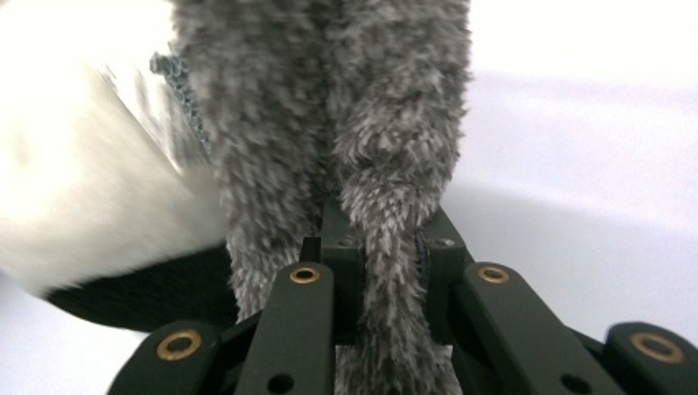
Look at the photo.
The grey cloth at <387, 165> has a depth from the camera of 0.088 meters.
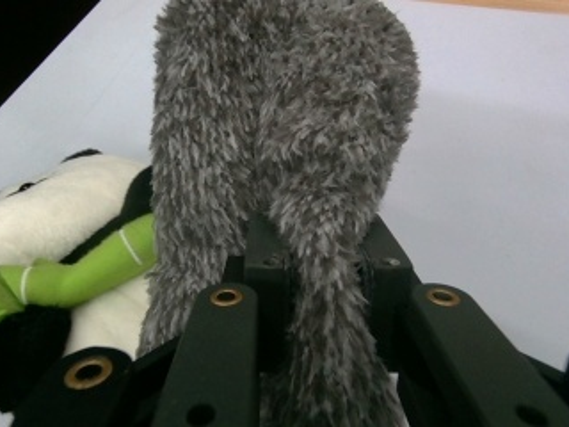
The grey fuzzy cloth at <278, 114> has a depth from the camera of 0.102 meters.
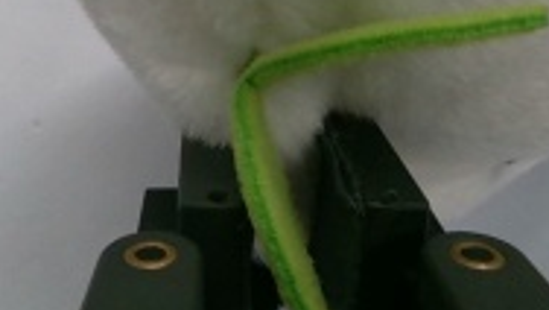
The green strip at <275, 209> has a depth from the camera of 0.084 meters.
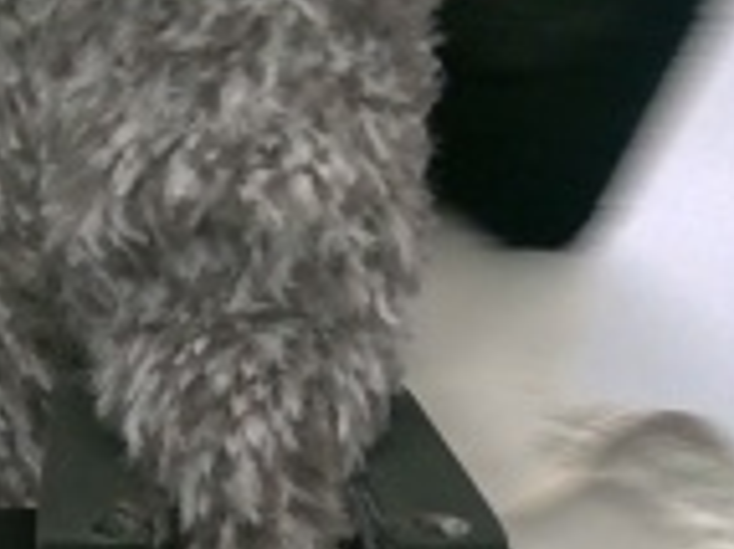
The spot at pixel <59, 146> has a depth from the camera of 0.098 meters.
